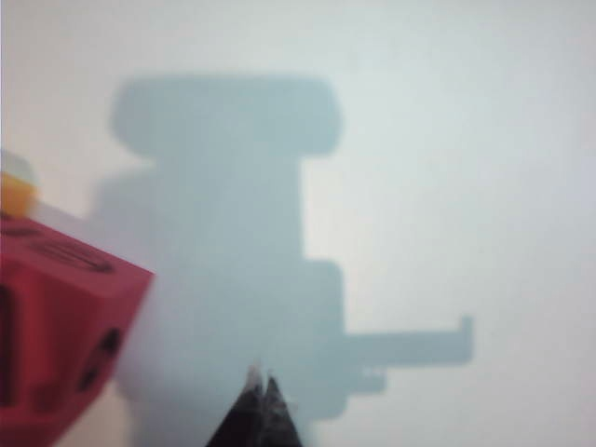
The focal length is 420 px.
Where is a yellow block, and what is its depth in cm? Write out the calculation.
Pixel: (17, 199)
Edge pixels: (16, 216), (18, 179)
Apparent size = √((18 - 16)² + (216 - 179)²) = 37 px
True size ≈ 1.3 cm
Distance from the camera = focal length · true size / apparent size = 420 · 1.3 / 37 = 14.8 cm
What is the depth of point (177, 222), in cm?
15.7
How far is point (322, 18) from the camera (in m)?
0.15
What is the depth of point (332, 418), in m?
0.17
